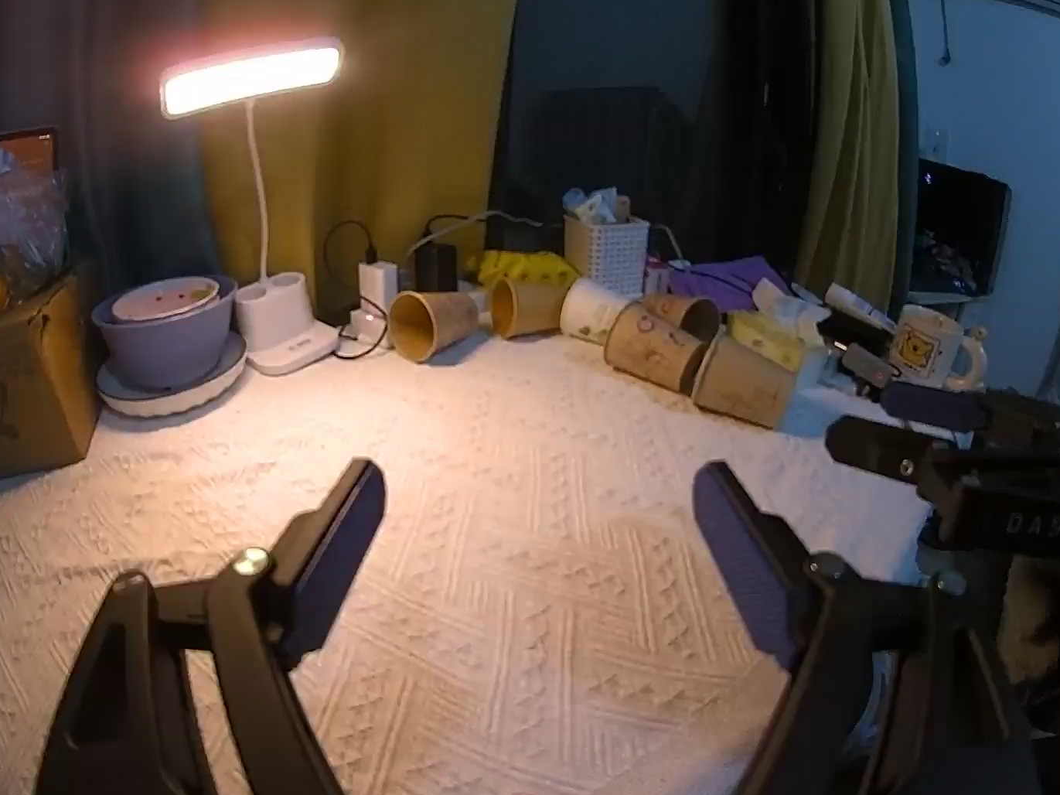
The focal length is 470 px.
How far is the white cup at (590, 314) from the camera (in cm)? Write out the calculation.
Actual size ≈ 6.4 cm
Edges: (579, 338), (603, 287)
Size in the image = sqrt((603 - 579)^2 + (338 - 287)^2) = 56 px
Depth = focal length * actual size / size in the image = 470 * 6.4 / 56 = 53.7 cm
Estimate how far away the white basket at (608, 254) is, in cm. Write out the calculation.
Actual size ≈ 12.0 cm
Edges: (564, 254), (645, 258)
Size in the image = sqrt((645 - 564)^2 + (258 - 254)^2) = 81 px
Depth = focal length * actual size / size in the image = 470 * 12.0 / 81 = 69.6 cm
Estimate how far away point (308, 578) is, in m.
0.068
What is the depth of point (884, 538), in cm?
25.9
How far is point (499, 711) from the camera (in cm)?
16.8
